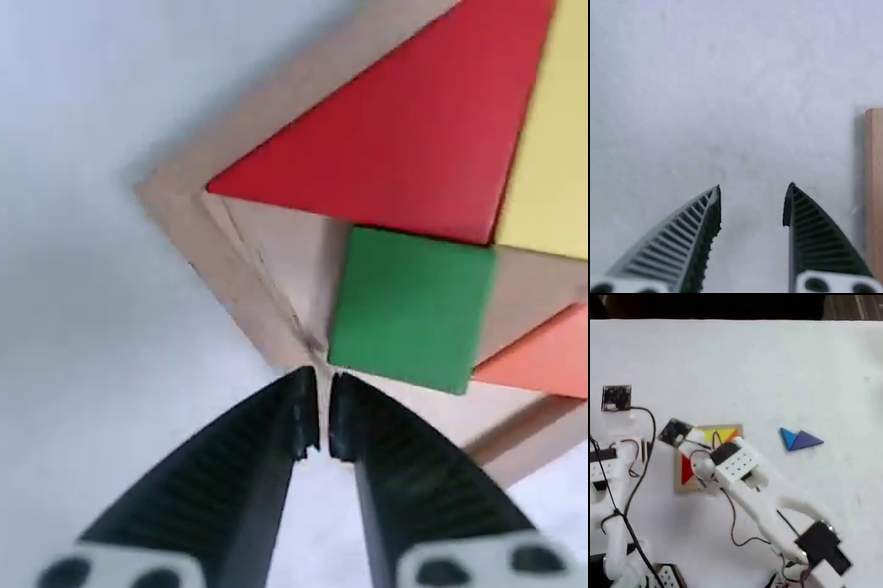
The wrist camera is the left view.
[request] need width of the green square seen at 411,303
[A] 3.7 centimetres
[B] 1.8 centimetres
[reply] A
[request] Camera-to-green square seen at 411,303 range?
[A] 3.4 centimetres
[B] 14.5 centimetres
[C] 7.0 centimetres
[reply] B
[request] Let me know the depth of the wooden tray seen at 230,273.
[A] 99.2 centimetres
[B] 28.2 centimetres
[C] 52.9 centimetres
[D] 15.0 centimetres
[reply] D
